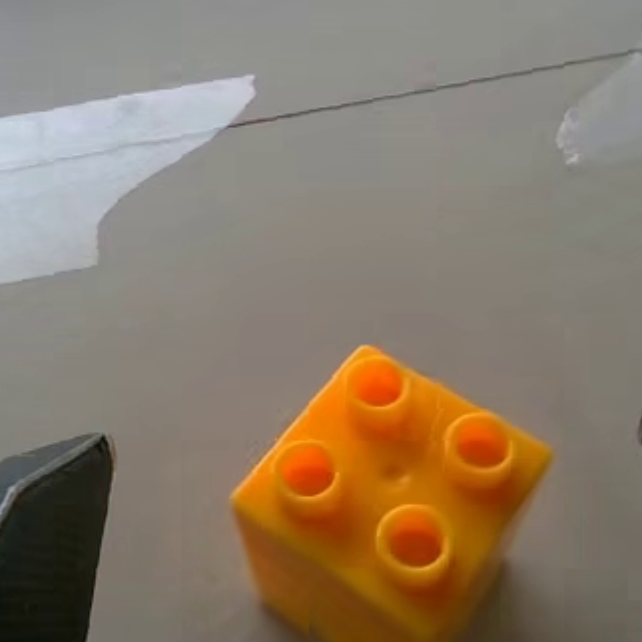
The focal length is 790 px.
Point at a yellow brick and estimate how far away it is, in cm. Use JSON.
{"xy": [391, 515], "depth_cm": 9.8}
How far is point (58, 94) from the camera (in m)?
0.21
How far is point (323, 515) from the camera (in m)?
0.10
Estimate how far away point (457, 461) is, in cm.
10.0
